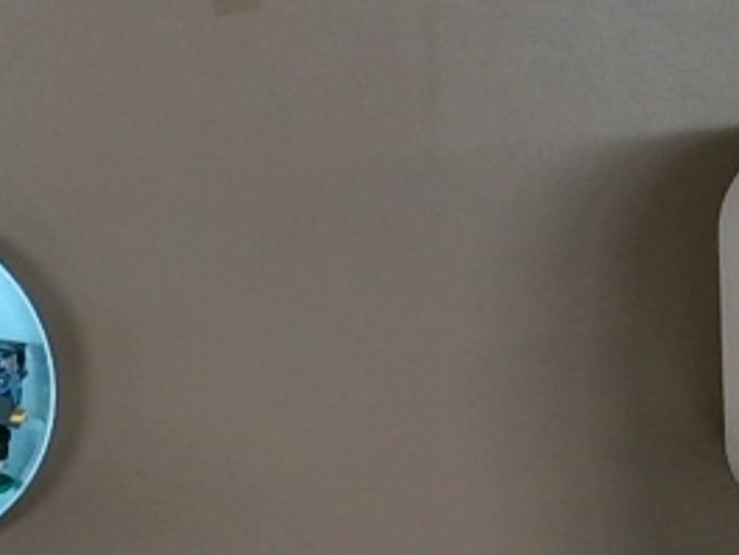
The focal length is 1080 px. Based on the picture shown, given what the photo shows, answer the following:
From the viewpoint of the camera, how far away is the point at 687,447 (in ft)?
1.917

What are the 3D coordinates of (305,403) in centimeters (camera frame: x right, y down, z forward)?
(-3.5, 6.6, 56.6)

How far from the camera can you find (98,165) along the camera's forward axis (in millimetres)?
543

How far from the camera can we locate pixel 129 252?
550 mm

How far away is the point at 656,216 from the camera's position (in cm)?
56.9

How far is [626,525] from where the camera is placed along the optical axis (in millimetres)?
586

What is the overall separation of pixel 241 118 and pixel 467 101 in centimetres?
11.3

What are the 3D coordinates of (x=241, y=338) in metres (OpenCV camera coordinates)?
(-0.068, 0.032, 0.559)

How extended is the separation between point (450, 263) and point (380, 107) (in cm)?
8.6

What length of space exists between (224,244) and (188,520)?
0.150 m

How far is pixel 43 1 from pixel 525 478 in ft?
1.144

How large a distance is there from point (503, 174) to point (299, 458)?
180mm

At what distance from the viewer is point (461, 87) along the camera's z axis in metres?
0.553

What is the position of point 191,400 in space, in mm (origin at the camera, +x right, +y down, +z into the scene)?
(-94, 65, 561)

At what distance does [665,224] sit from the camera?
57.0 cm

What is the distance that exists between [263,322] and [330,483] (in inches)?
3.69

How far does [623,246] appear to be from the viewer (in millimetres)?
569

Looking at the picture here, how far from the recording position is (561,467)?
0.580 metres
